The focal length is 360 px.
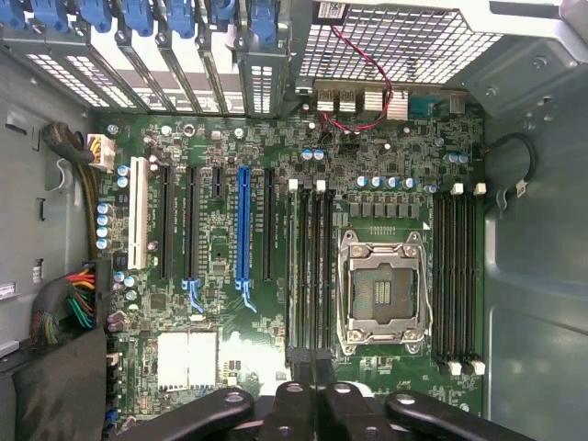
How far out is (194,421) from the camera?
8.0cm

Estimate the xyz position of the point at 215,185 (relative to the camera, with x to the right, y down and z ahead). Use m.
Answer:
(-0.062, -0.032, 0.288)

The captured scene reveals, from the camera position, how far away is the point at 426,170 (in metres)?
0.311

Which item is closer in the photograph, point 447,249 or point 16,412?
point 16,412

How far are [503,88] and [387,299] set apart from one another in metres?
0.177

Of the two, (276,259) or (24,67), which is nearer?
(24,67)

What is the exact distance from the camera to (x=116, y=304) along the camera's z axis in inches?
11.28

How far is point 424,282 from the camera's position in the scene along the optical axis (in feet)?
0.994

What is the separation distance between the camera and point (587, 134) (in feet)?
0.712

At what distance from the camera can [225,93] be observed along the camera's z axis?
0.822 ft

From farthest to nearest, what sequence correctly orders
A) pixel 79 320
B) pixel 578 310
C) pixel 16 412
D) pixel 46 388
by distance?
pixel 79 320, pixel 578 310, pixel 46 388, pixel 16 412

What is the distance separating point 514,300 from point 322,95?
0.724ft

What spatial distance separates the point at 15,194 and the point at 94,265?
3.03 inches

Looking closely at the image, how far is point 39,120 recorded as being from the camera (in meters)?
0.223

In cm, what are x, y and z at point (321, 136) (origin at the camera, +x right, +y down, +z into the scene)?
(2.3, -7.2, 29.5)

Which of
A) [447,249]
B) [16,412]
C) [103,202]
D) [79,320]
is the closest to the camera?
[16,412]

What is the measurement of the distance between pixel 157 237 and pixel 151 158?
63 millimetres

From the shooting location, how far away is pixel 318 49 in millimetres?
226

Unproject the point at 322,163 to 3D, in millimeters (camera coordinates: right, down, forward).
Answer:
(25, -52, 304)

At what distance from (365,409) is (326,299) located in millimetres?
212

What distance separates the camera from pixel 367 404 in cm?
9.1

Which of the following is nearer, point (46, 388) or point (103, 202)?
point (46, 388)

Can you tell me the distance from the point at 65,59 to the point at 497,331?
360mm
